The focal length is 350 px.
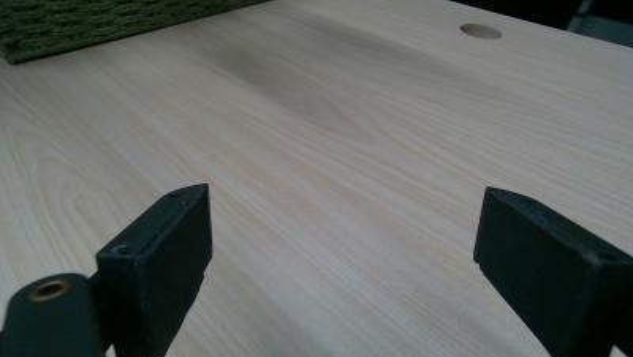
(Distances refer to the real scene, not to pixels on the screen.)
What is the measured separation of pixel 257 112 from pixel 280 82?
51 millimetres

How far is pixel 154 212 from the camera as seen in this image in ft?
0.257

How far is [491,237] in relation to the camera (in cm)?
9.4

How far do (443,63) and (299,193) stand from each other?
0.769 feet

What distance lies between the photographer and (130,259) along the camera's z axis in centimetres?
6.1

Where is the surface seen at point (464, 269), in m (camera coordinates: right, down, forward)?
(0.075, 0.046, 0.177)

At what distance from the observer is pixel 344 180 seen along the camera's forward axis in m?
0.219

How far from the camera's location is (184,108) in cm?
26.9

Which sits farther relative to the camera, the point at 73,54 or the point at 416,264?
the point at 73,54

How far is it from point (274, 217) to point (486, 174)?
0.143m

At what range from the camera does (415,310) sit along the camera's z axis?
6.30 inches

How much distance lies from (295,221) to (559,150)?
20.4cm

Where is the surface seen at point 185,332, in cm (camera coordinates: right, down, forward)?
(-5.7, 6.7, 14.7)

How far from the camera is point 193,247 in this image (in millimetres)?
84

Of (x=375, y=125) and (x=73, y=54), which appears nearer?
(x=375, y=125)

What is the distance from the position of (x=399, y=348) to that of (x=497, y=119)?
0.690 ft

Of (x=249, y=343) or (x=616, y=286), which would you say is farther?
(x=249, y=343)

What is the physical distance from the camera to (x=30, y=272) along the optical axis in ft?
0.536

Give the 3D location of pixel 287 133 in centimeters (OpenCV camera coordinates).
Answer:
(-2.2, -3.3, 25.2)

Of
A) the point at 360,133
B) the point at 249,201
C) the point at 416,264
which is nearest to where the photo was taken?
the point at 416,264

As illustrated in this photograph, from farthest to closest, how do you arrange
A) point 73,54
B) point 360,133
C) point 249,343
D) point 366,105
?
point 73,54, point 366,105, point 360,133, point 249,343

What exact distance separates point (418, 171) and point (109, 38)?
337 millimetres

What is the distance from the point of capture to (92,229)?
0.183m
